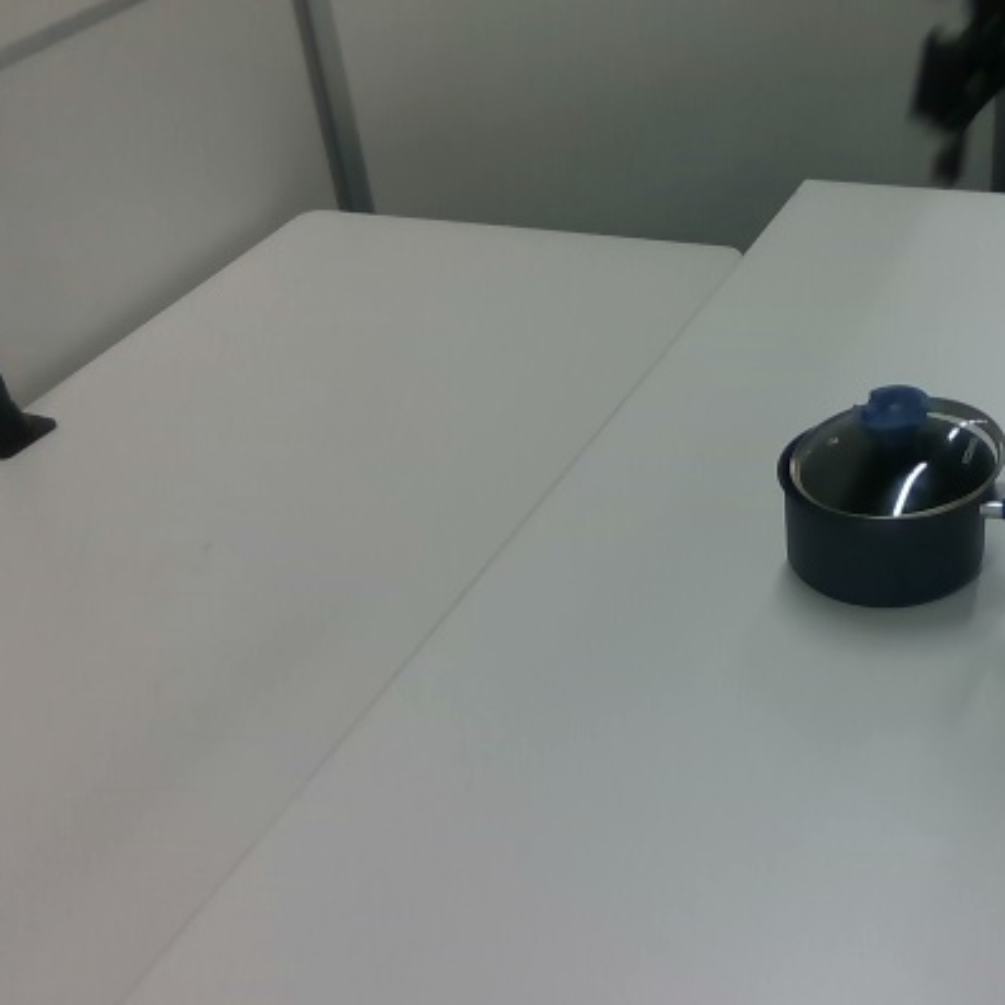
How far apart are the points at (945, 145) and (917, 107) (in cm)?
3.4
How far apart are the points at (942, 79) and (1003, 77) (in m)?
0.050
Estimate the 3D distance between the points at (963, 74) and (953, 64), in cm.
4.5
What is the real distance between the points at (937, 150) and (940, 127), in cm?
3.0
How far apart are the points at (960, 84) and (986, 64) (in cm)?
2.4
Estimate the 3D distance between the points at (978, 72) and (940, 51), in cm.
4.3
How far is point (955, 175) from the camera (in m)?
1.086
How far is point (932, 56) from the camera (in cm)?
103.6
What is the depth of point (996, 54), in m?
1.046
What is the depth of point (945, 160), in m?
1.078
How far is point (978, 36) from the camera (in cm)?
103.6
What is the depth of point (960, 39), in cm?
103.4
